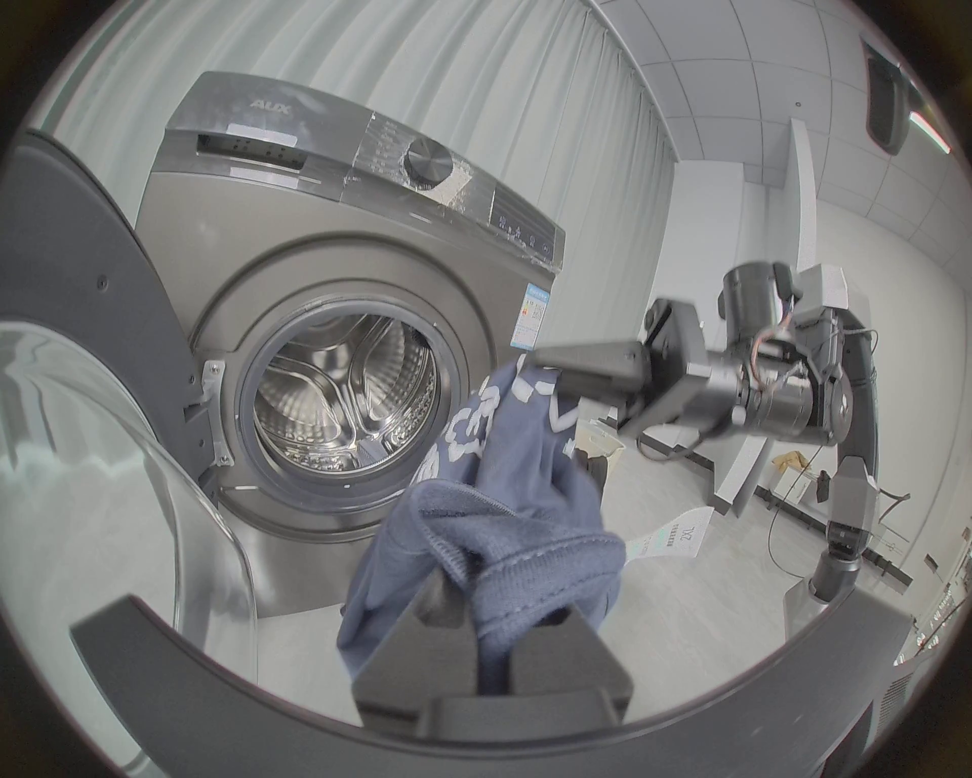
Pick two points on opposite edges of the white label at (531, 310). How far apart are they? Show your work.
Real size ≈ 11.6 cm
Endpoints: (520, 348), (539, 288)
Apparent size = √((539 - 520)² + (348 - 288)²) = 63 px
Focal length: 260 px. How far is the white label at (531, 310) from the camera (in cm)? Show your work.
Depth = focal length × real size / apparent size = 260 × 11.6 / 63 = 47.9 cm
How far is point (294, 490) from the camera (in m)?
0.307
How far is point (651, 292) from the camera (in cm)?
211.8
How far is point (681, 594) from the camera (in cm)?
63.3
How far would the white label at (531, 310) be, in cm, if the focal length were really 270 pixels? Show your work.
Depth = focal length × real size / apparent size = 270 × 11.6 / 63 = 49.7 cm
